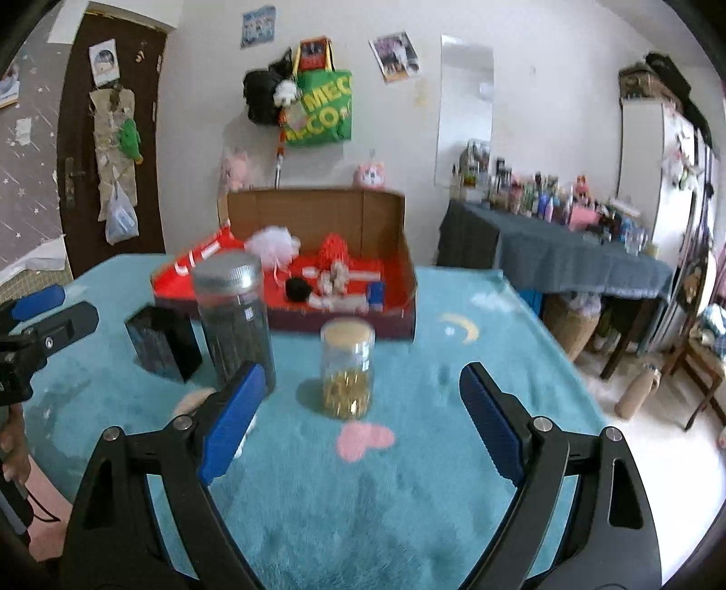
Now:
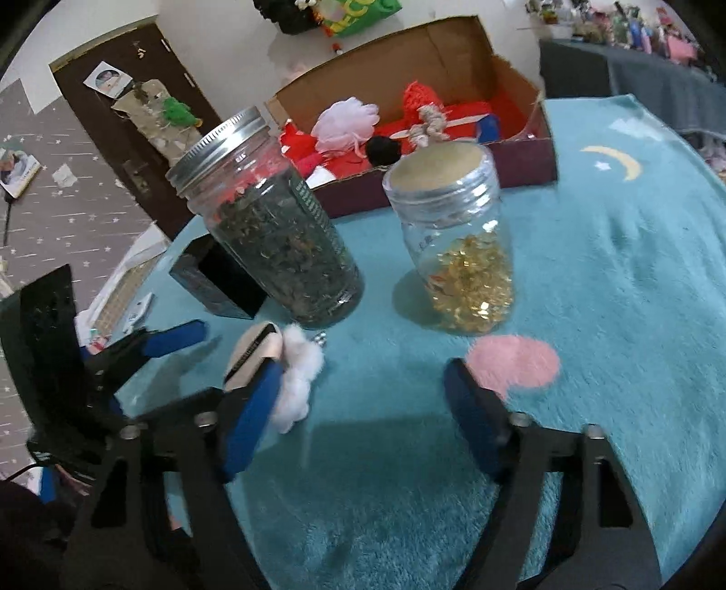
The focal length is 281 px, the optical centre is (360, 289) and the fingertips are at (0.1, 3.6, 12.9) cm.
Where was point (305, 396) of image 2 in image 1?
[241, 443]
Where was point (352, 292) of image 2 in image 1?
[270, 387]
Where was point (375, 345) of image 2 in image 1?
[285, 419]
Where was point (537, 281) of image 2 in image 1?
[385, 396]
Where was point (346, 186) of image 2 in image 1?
[274, 314]
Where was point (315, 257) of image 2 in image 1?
[261, 361]
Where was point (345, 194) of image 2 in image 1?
[271, 318]
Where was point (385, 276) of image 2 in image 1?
[291, 379]
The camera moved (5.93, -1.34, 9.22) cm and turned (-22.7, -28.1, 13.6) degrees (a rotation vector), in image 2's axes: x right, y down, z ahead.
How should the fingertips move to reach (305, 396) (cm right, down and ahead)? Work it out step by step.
Match in image 1: (241, 443)
Lens distortion: too large to triangulate
Estimated depth ≈ 13.2 cm
Right of the camera ≈ -2.8 cm
Down from the camera ≈ 5.4 cm
Offset = (right, down, depth) − fingertips = (-2.8, 5.4, 13.2) − (0.1, 3.6, 12.9) = (-2.9, 1.8, 0.3) cm
Would the fingertips close on that exact spot? maybe
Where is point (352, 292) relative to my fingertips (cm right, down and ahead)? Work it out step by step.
Match in image 1: (270, 387)
Lens distortion: too large to triangulate
Estimated depth ≈ 17.1 cm
Right of the camera = (x − centre x) × depth / focal length = (352 − 360) × 17.1 / 281 = -0.5 cm
Down from the camera = (y − centre y) × depth / focal length = (292 − 289) × 17.1 / 281 = 0.2 cm
Offset = (right, down, depth) − fingertips = (-0.5, 0.2, 17.1) − (0.1, 3.6, 12.9) = (-0.6, -3.4, 4.2) cm
Would the fingertips close on that exact spot? no
